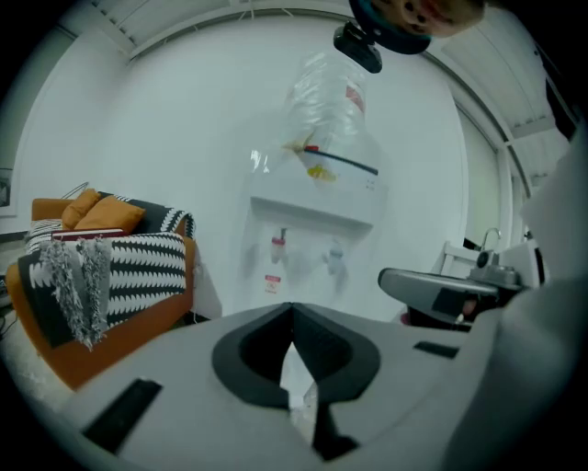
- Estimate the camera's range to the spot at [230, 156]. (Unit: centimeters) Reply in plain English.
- The spot at [230, 156] appears at a camera distance of 53.7 centimeters.
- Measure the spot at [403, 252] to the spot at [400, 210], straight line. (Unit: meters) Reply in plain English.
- Straight-line distance, the spot at [403, 252] to the spot at [400, 210]: 0.210 meters.
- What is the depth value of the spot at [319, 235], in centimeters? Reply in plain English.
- From where the picture was taken, the spot at [319, 235] is about 30.4 centimeters away.
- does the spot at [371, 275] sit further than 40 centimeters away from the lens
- Yes
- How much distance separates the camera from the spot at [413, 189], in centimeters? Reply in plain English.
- The camera is separated from the spot at [413, 189] by 55.7 centimeters.
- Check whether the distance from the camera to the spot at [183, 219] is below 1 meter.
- Yes
